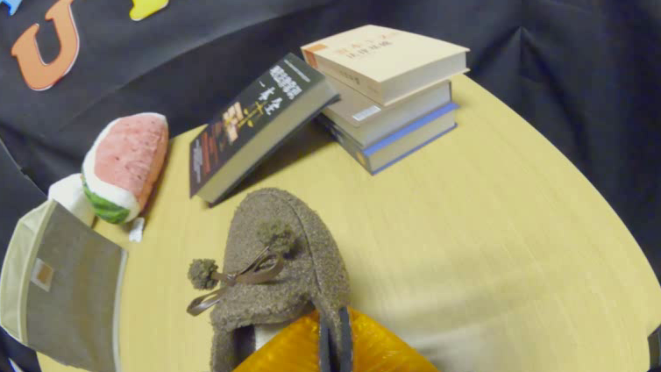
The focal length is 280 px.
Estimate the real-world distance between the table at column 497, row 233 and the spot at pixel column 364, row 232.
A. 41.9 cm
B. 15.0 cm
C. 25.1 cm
B
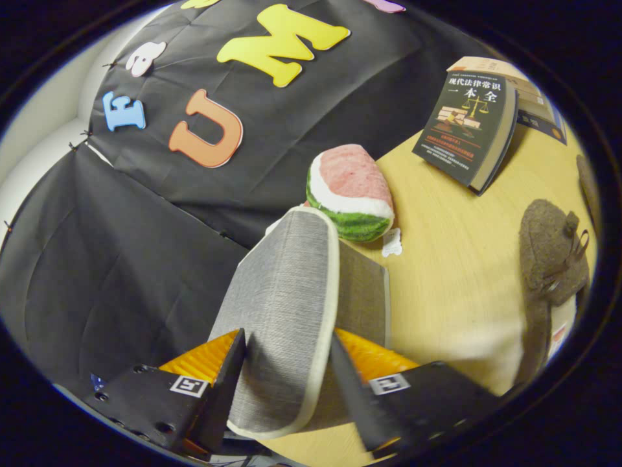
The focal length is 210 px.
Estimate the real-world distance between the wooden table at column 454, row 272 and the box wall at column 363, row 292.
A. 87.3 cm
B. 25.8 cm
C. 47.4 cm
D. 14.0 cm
D
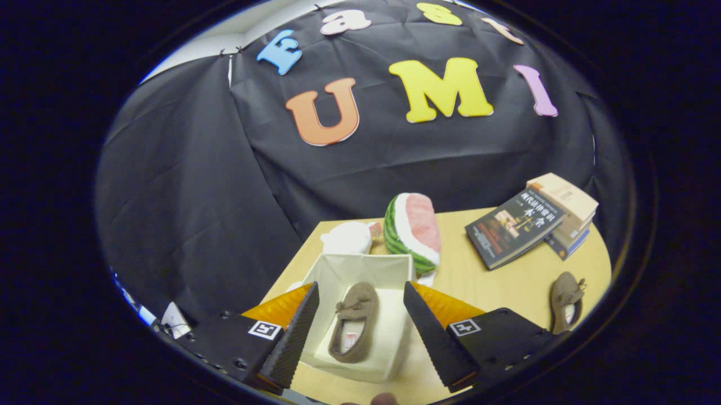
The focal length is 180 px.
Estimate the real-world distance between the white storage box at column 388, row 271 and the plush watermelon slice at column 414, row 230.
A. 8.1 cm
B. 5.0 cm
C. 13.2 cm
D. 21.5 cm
C
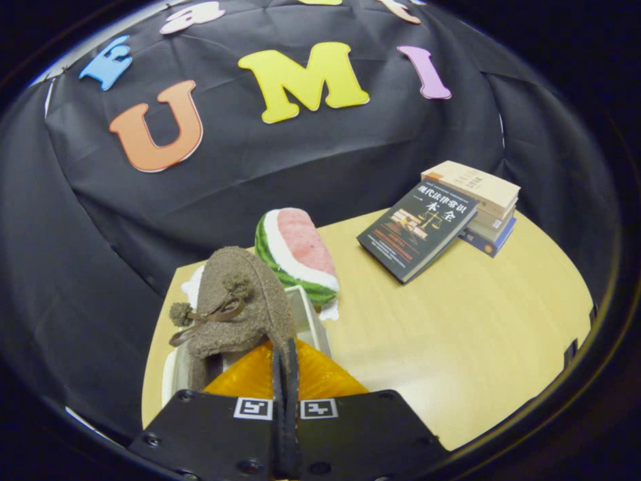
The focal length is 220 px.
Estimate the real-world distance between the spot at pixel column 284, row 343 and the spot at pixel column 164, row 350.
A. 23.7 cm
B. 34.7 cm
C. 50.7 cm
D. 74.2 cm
C
